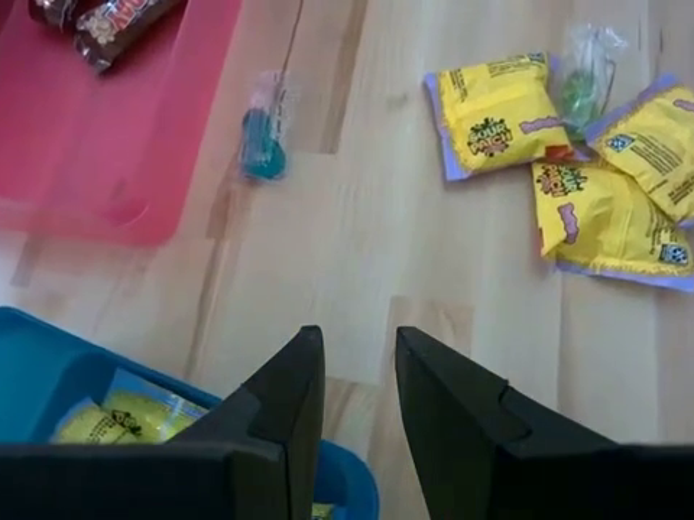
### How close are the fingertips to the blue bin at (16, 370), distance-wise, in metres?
0.193 metres.

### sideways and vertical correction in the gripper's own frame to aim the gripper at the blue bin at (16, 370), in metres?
0.154 metres left, 0.068 metres down.

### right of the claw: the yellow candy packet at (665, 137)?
Yes.

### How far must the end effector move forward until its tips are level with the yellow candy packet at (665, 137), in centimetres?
15.8 centimetres.

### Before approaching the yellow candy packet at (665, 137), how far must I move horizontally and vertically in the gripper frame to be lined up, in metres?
0.174 metres right, 0.035 metres up.

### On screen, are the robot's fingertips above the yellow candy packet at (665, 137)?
No.

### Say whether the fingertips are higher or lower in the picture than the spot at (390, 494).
Higher.

